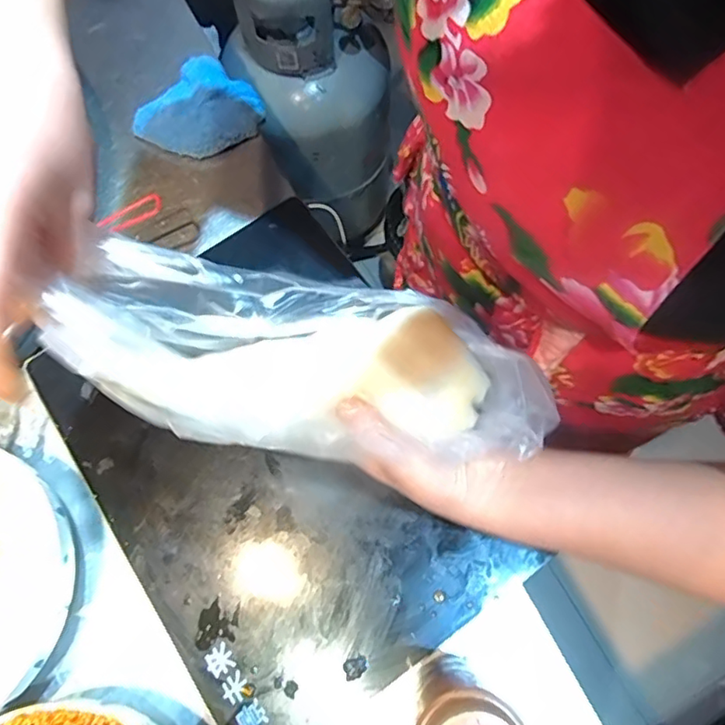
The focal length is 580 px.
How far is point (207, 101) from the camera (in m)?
0.600
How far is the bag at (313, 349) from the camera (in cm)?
30.6
